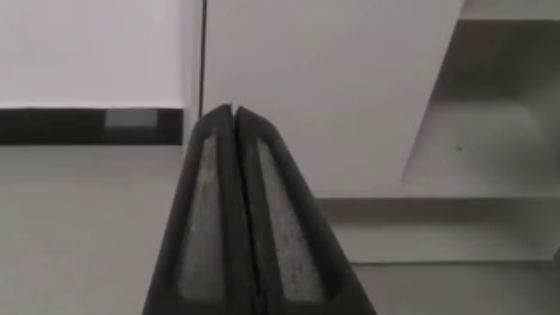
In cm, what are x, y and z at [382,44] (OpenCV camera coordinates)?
(10.6, -12.2, 63.9)

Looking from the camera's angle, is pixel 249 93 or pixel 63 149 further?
pixel 63 149

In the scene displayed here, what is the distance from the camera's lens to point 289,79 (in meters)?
0.645

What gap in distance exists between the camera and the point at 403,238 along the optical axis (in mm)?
921

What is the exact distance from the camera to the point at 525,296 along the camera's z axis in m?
0.918

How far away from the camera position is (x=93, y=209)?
0.881 meters

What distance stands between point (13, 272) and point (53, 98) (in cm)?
30.1

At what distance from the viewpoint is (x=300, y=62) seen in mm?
632

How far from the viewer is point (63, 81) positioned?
35.53 inches

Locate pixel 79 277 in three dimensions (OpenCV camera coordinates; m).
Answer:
(-0.291, 0.174, 0.793)

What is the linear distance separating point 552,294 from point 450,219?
6.95 inches

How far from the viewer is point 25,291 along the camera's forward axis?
762 mm

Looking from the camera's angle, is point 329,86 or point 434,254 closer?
point 329,86

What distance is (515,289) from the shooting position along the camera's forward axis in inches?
36.29

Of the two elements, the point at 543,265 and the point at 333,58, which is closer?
the point at 333,58

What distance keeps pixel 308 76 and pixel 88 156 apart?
483mm

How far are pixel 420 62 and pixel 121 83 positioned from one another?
49.4 cm

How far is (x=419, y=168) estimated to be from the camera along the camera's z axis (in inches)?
33.34

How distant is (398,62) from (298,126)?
5.21 inches

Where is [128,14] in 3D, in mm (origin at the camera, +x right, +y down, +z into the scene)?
(-236, -221, 856)

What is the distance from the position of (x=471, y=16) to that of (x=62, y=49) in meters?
0.591
